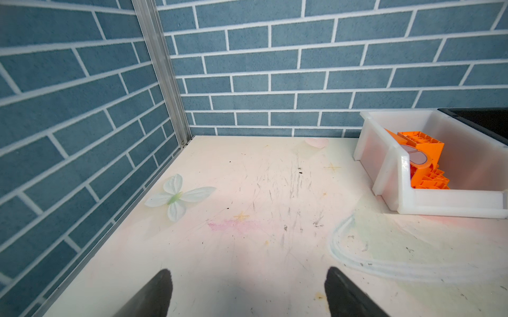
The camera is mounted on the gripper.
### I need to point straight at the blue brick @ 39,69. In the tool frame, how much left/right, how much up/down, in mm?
Left by 278 millimetres, then up by 93 millimetres.

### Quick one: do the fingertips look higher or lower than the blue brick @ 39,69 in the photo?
Lower.

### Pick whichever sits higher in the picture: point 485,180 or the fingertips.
Point 485,180.

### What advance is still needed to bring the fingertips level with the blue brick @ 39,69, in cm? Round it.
21 centimetres.

